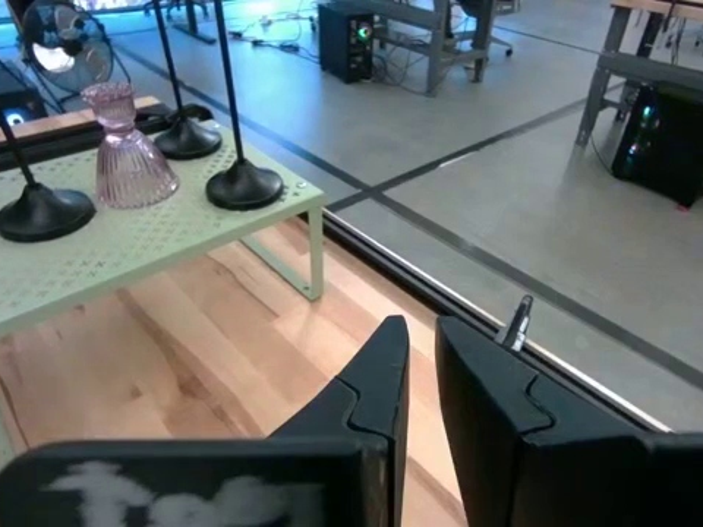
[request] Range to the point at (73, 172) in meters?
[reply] Approximately 0.46 m.
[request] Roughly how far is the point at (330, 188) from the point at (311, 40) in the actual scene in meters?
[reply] Roughly 2.49 m in a straight line.
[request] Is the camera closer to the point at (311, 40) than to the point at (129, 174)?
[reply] no
